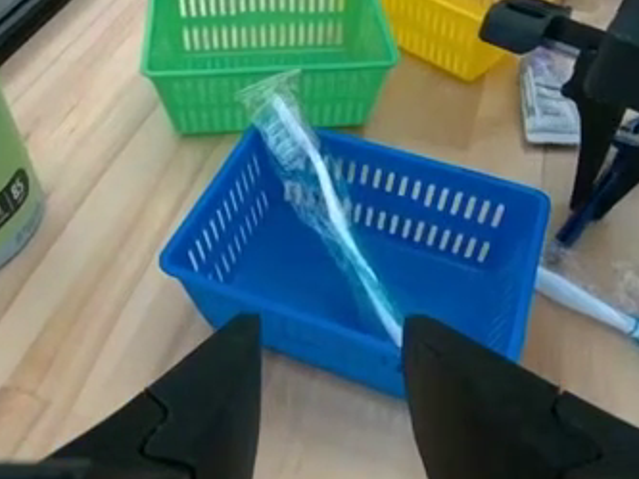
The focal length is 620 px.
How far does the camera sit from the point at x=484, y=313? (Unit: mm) about 321 millimetres
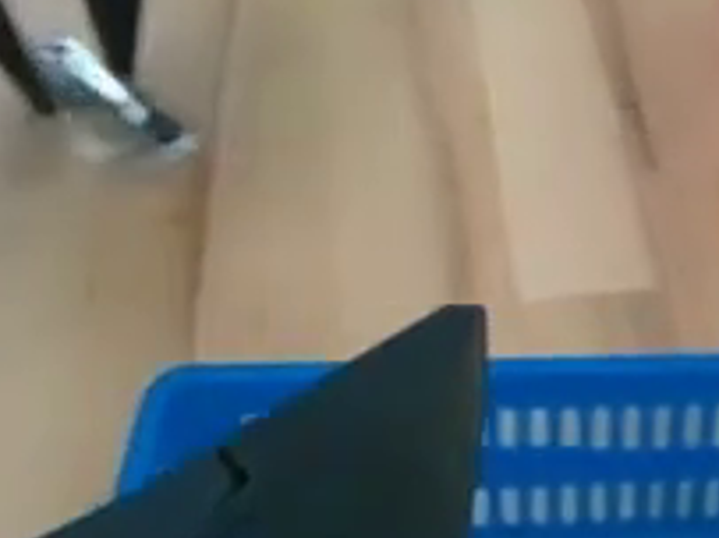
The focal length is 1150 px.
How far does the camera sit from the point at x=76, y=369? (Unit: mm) about 348 millimetres
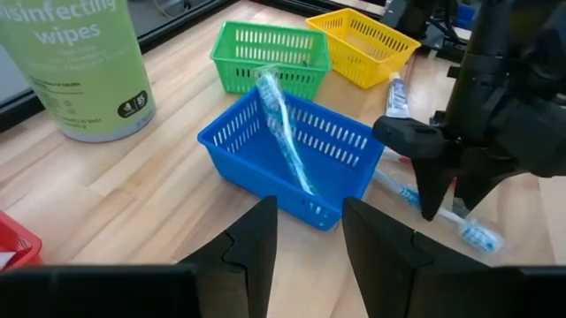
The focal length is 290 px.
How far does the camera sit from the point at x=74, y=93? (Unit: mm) about 263 millimetres
